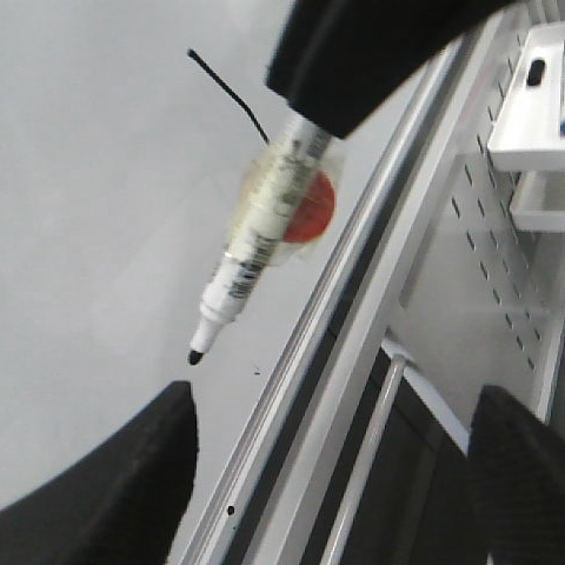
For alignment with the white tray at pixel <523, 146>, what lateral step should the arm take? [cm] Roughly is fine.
Right by 17 centimeters.

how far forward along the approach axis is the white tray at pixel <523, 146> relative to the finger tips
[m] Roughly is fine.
About 0.40 meters.

